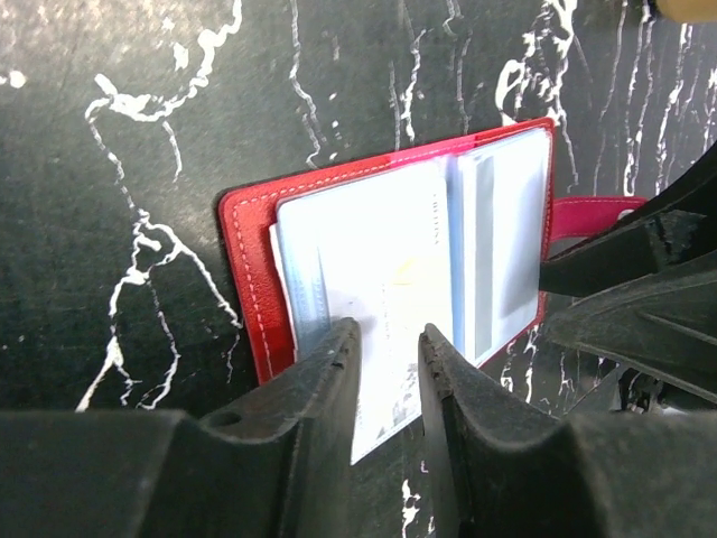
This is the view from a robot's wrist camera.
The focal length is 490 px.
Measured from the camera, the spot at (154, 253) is 0.119 meters away.
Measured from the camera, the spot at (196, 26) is 0.113 meters away.
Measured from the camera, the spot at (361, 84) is 0.145 meters away.
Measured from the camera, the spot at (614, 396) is 0.375 meters away.
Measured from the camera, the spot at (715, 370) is 0.183 meters away.
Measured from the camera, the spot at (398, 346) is 0.174 meters away.
